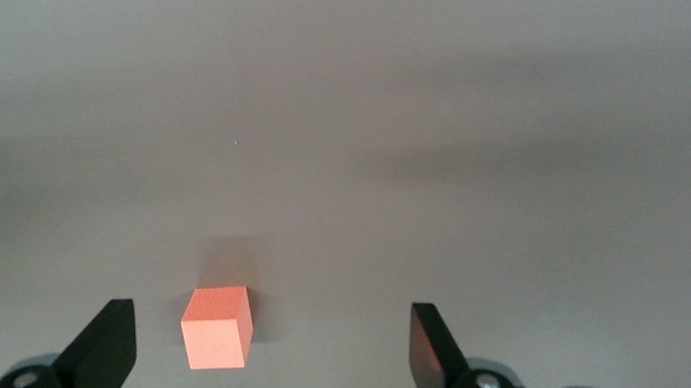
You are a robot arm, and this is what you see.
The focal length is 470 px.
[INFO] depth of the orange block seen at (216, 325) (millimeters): 487
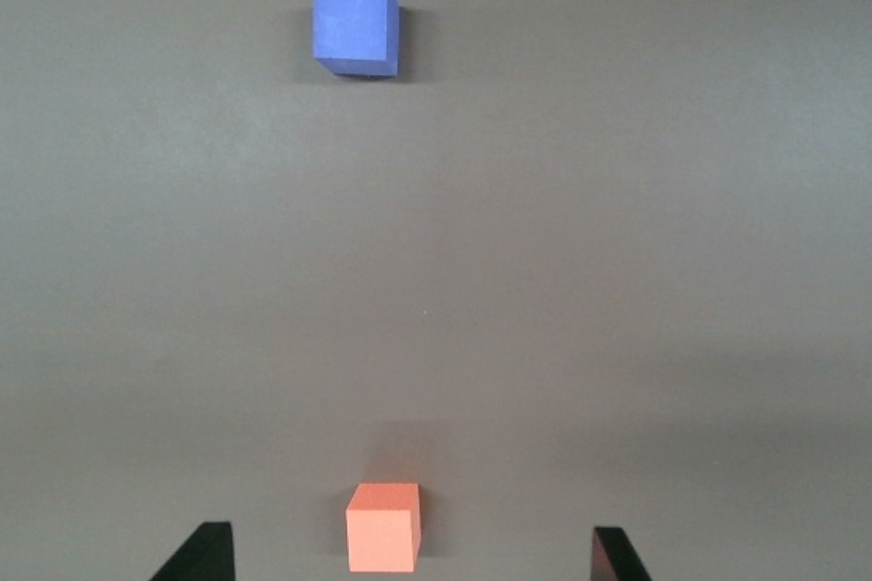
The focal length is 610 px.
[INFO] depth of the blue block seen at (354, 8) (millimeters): 480
